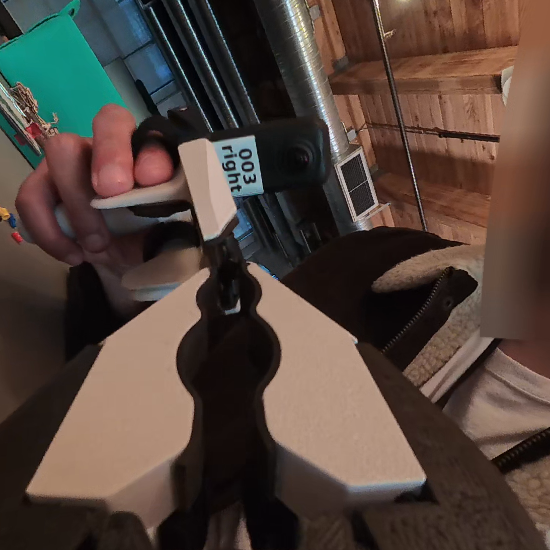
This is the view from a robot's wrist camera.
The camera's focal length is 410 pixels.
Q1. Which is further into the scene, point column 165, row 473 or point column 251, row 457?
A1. point column 251, row 457

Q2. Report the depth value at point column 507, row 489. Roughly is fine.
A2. 0.07 m

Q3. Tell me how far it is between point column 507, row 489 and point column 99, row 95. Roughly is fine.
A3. 1.45 m

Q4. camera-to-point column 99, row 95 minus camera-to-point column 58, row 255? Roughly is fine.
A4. 1.02 m

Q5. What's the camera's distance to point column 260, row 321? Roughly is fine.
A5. 0.10 m

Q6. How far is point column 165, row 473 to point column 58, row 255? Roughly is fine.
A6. 0.20 m

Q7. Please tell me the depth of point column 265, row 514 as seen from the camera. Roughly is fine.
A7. 0.26 m

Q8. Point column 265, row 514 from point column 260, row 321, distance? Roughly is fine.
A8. 0.22 m

